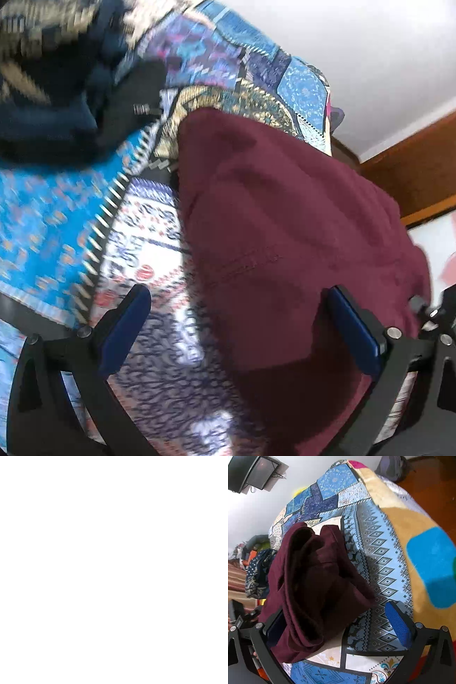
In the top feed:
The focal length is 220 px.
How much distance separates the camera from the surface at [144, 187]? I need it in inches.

7.1 in

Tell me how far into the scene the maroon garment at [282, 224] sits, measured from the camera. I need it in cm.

12.8 cm

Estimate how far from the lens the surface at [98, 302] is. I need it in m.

0.131 m

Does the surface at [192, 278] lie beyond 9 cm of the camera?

yes

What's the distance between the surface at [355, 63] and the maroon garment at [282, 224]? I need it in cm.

162.1 cm

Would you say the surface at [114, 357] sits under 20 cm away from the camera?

yes

